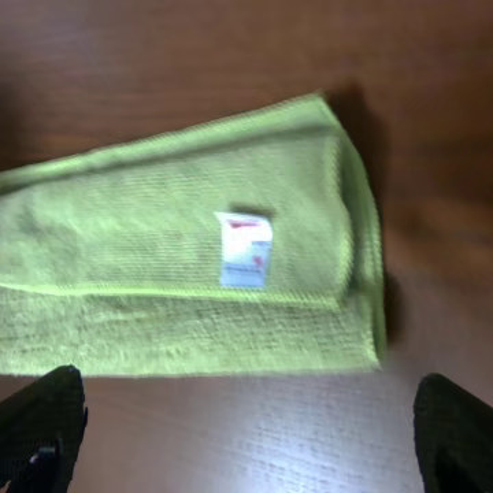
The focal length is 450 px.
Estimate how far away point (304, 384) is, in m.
0.188
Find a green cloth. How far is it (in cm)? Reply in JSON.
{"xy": [58, 258], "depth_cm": 23.7}
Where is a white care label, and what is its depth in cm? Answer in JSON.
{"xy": [247, 232], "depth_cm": 19.1}
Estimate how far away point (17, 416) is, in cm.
7.0
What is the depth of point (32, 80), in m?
0.286
